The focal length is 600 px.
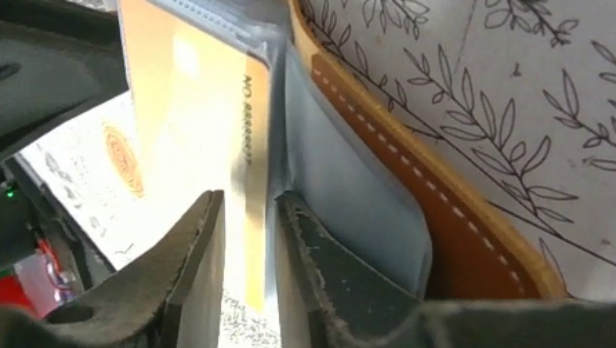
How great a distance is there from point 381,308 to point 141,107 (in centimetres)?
11.4

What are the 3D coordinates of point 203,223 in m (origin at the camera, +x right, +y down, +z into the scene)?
(-0.021, 0.009, 0.116)

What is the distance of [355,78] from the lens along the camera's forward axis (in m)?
0.131

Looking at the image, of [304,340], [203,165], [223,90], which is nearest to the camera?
[304,340]

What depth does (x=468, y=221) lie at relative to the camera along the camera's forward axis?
0.105m

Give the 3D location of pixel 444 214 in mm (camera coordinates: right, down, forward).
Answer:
(23, 7, 108)

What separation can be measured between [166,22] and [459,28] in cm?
7.1

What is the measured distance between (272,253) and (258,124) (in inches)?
1.62

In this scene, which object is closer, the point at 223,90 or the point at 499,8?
the point at 499,8

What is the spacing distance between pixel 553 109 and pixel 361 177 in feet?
0.117

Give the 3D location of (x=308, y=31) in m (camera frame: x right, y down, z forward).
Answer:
(0.000, -0.030, 0.125)

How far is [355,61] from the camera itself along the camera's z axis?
12.8cm

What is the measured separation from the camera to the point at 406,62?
0.118 meters

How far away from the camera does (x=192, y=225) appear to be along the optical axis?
114 millimetres

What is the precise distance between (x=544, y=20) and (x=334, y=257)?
4.9cm

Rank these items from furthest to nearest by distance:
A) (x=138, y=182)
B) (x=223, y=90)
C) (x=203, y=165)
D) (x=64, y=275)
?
(x=64, y=275)
(x=138, y=182)
(x=203, y=165)
(x=223, y=90)

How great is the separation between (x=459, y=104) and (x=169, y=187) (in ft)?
0.332

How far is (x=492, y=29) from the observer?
0.330 feet

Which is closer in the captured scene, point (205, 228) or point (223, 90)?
point (205, 228)

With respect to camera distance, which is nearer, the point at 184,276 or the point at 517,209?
the point at 184,276

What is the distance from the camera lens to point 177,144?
16.5cm

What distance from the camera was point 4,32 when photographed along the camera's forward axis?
0.159 metres

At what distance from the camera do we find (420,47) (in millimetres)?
114
